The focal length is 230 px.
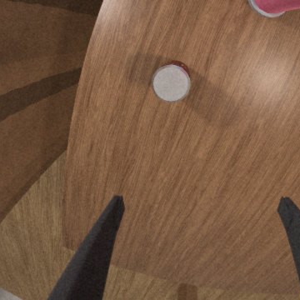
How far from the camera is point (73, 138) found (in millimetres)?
580

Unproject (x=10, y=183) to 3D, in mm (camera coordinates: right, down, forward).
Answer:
(-598, 139, 829)

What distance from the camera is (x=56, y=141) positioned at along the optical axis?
120.5cm

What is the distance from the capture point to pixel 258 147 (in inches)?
20.09

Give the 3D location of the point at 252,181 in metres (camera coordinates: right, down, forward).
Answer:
(0.275, 0.088, 0.557)

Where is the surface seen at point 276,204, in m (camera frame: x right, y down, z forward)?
(0.373, 0.165, 0.579)

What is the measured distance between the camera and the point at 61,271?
2232 millimetres

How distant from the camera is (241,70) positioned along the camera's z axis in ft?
1.440

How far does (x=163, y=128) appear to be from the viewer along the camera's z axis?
52.9 cm

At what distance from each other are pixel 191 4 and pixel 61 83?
0.806 metres

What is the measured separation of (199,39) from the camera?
42.6 cm

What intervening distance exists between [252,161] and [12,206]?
986 mm

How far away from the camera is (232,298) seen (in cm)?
205.6

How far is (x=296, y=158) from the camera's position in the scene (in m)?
0.506
